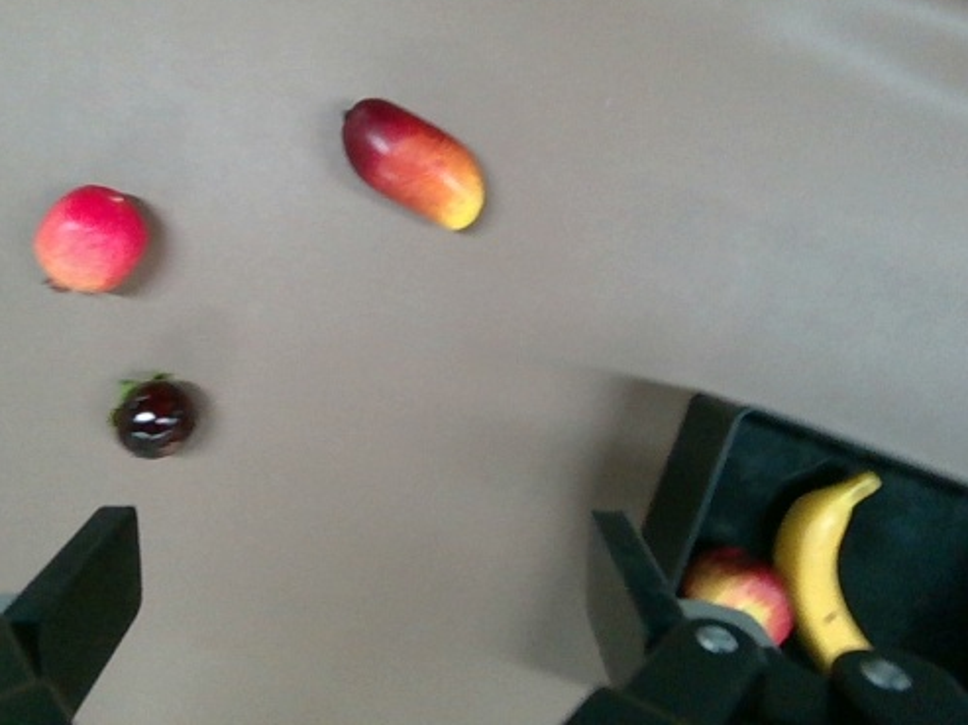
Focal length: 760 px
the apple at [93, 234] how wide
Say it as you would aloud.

Three inches

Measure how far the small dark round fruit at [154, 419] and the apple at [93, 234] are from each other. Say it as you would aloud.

Six inches

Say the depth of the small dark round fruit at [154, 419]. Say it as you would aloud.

Twenty-two inches

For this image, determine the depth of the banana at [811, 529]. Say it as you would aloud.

Twenty-two inches

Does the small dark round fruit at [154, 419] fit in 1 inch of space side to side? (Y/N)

N

